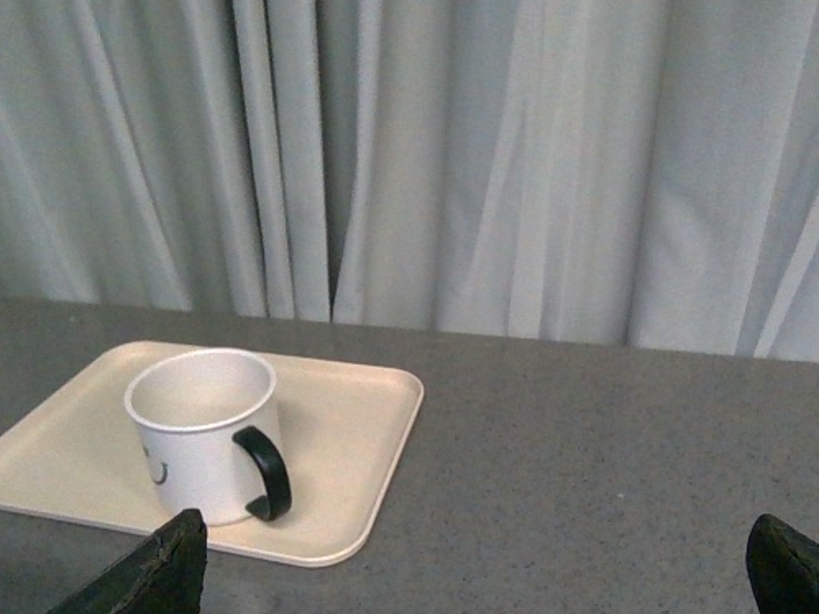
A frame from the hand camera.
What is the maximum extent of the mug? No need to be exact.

12 cm.

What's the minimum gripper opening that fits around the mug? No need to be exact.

8 cm.

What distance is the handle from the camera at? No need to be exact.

40 cm.

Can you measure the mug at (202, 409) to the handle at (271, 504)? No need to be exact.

11 cm.

